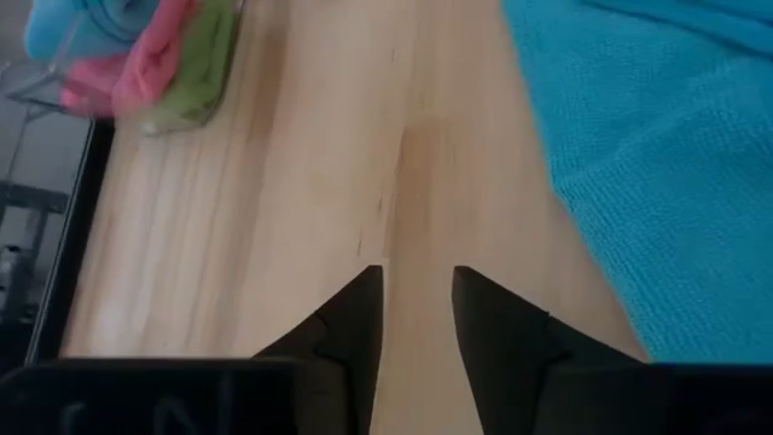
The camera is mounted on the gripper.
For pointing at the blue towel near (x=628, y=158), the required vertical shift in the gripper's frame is up.
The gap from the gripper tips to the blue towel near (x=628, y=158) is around 3.6 inches.
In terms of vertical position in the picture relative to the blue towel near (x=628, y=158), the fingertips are further down.
